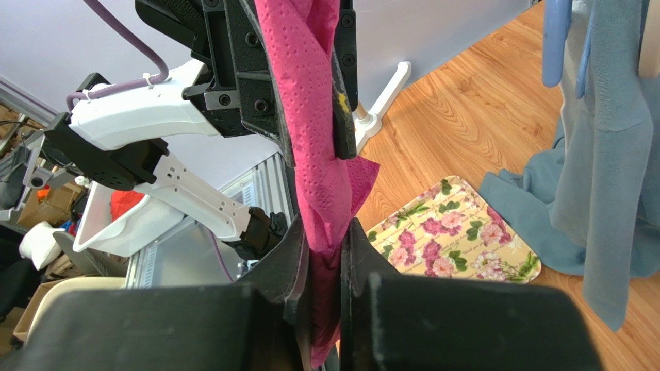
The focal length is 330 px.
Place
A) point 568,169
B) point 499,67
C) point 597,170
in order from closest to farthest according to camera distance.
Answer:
point 597,170
point 568,169
point 499,67

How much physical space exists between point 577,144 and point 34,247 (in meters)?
3.560

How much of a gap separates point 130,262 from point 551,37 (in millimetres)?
1175

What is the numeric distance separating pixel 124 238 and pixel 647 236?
1.122 m

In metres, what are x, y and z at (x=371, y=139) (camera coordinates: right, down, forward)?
(0.106, -0.103, 0.769)

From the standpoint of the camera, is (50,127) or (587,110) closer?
(587,110)

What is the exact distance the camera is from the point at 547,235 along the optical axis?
1.460ft

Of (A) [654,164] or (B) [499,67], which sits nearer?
(A) [654,164]

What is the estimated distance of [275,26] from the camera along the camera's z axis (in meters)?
0.078

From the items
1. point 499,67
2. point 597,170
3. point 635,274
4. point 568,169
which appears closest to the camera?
point 597,170

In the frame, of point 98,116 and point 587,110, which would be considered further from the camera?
point 98,116

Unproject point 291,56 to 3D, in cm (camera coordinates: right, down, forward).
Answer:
(-0.8, -3.1, 8.0)

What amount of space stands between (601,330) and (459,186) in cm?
27.1

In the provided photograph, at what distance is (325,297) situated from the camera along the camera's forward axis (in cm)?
10.8

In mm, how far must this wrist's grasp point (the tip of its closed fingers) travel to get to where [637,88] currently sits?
182

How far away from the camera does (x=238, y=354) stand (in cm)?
3.3

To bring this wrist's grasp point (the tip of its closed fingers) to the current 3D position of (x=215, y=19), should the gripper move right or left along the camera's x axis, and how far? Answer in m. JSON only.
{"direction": "left", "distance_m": 0.056}

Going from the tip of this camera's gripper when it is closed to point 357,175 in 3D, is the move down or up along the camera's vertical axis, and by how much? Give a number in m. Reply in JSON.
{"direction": "up", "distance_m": 0.021}

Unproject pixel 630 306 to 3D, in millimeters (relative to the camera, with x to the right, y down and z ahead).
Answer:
(358, 143, 388)

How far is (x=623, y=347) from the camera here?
0.373 metres

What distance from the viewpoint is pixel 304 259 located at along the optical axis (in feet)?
0.313

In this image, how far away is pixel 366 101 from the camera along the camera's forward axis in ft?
2.806

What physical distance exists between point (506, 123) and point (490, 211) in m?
0.185

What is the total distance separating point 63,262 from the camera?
279.0 centimetres

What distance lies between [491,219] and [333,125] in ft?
1.656

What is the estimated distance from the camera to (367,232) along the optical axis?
627mm

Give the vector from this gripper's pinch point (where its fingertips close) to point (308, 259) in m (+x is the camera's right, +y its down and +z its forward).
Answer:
(-0.005, 0.005, -0.051)
